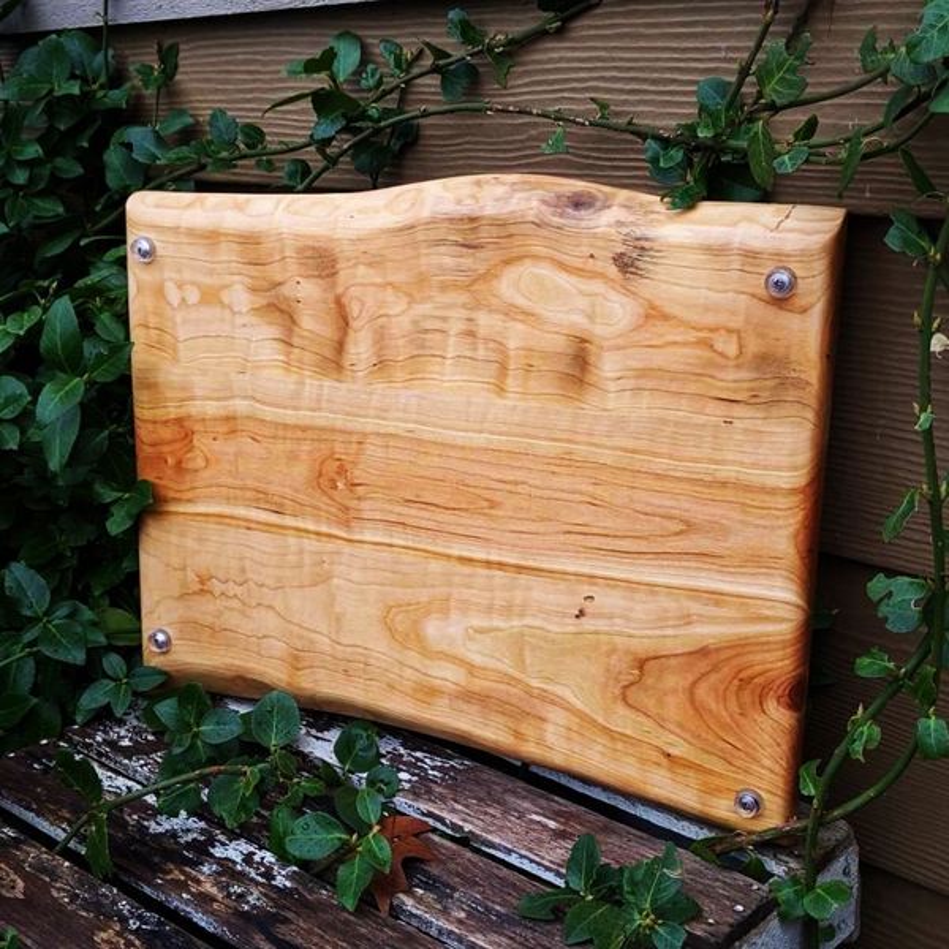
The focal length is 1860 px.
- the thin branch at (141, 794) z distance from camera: 92.5 centimeters.
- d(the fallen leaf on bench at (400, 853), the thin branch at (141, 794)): 13.7 centimeters.
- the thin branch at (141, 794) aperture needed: 0.4 centimeters.
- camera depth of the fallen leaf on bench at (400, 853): 88.7 centimeters.
